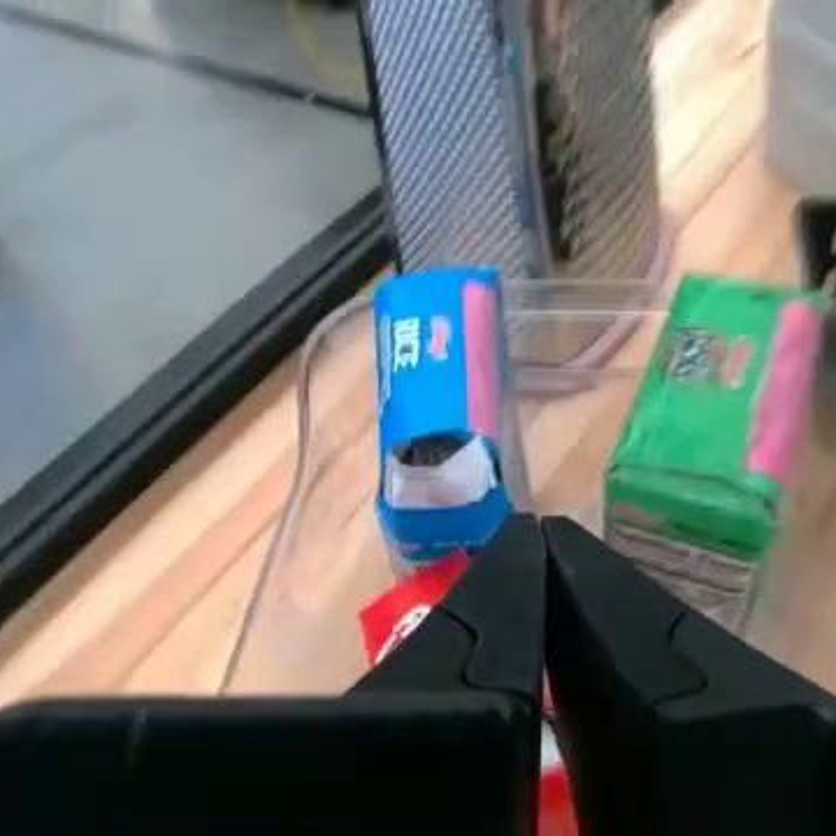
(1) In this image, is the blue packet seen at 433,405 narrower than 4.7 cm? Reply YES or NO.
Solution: YES.
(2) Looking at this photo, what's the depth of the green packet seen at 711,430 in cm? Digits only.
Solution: 16.8
